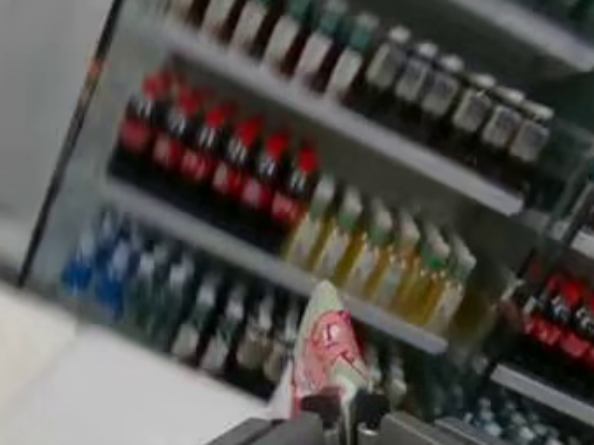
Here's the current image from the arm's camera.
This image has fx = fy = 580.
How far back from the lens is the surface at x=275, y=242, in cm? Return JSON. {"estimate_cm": 130.8}
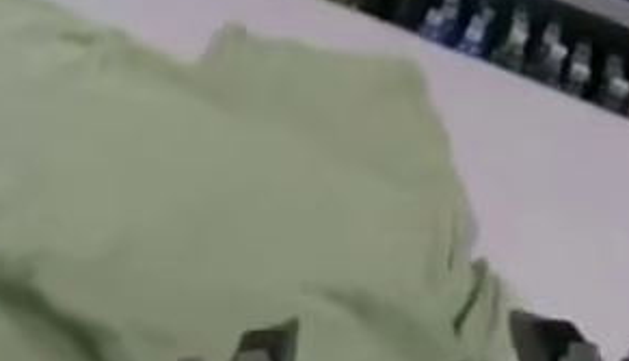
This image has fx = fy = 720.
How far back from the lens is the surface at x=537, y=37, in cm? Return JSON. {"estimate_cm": 140.7}
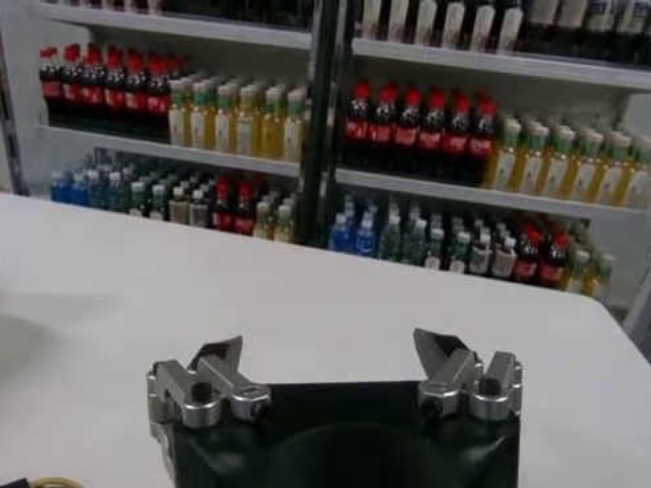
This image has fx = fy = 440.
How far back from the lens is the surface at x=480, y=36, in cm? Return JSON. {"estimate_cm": 116.3}
